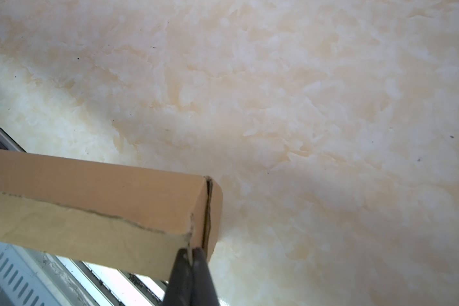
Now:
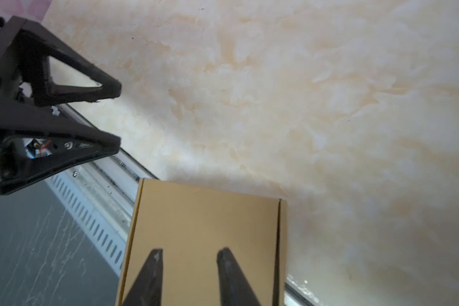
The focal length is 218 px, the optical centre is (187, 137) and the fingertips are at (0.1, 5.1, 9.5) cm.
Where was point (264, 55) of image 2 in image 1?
[205, 103]
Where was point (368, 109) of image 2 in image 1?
[283, 165]
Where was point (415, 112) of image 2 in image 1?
[313, 172]
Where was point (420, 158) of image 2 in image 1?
[315, 211]
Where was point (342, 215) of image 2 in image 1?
[258, 257]
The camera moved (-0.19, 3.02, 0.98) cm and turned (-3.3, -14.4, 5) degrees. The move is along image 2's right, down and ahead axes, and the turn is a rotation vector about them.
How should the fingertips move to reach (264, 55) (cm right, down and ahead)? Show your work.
In image 1: (205, 103)
Lens distortion: small, but non-square pixels can throw off triangulation
Depth by eye ≈ 27.2 cm
Right of the camera ≈ 9.6 cm
Down from the camera ≈ -9.6 cm
Offset = (right, down, depth) - fingertips = (9.6, -9.6, 27.2) - (0.1, 5.1, 9.5) = (9.5, -14.7, 17.7) cm
Between the fingers? no
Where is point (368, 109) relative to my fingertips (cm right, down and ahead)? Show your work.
In image 1: (283, 165)
Lens distortion: small, but non-square pixels can throw off triangulation
Depth by eye ≈ 21.4 cm
Right of the camera ≈ 17.9 cm
Down from the camera ≈ -2.6 cm
Offset = (right, down, depth) - fingertips = (17.9, -2.6, 21.4) - (0.1, 5.1, 9.5) = (17.8, -7.7, 11.9) cm
Between the fingers? no
